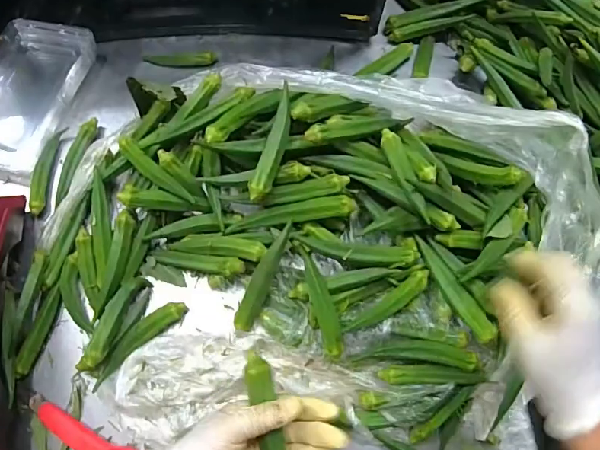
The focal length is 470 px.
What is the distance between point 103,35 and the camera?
1.888 ft

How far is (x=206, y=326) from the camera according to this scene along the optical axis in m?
0.451

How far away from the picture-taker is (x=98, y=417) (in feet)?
1.353

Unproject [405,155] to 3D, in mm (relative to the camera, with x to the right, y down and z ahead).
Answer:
(102, -69, 443)

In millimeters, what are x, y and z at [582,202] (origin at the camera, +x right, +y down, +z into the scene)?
(282, -32, 408)

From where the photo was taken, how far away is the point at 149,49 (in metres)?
0.571

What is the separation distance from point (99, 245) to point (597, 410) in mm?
464

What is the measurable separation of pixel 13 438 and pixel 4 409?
0.036 metres

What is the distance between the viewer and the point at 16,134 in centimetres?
53.4

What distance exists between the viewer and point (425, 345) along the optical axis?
41.8cm

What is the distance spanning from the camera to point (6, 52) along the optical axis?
52.9 centimetres

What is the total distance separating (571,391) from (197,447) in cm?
25.0

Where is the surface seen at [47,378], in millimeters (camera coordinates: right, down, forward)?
(-268, 153, 422)

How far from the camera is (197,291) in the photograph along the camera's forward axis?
0.465m

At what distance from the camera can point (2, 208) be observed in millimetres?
423
